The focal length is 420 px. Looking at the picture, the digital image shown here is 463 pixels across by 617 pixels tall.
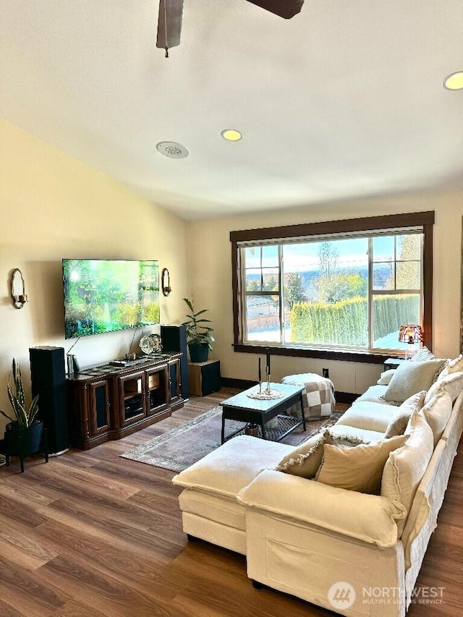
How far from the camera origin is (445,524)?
2539 mm

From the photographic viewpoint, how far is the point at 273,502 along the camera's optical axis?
1.88m

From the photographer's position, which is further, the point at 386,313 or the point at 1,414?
the point at 386,313

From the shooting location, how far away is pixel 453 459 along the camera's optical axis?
3.34 metres

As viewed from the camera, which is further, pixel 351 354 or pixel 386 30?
pixel 351 354

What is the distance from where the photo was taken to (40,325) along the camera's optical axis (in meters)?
4.07

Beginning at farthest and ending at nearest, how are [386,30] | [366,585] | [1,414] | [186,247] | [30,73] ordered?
1. [186,247]
2. [1,414]
3. [30,73]
4. [386,30]
5. [366,585]

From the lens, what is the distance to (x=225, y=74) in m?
2.82

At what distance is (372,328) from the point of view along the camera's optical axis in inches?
198

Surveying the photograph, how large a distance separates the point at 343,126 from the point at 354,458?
2.60 m

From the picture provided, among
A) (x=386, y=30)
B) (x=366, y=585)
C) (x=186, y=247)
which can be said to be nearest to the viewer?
(x=366, y=585)

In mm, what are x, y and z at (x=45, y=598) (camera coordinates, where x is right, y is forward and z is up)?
(-916, 2043, -1427)

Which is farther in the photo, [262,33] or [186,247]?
[186,247]

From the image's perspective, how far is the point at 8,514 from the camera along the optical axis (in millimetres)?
2801

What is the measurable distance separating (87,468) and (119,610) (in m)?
1.69

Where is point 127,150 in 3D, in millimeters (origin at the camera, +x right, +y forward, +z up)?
(-1013, 4055, 1546)

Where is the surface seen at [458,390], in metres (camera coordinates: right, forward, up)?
(1.58, 2.89, -0.57)

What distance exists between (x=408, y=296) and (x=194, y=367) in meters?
2.84

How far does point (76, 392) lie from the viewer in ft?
12.8

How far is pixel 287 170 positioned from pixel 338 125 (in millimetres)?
941

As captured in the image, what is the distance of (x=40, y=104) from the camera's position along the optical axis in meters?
3.44

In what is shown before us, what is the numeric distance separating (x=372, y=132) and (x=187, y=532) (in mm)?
3197

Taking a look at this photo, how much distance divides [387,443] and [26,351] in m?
3.38
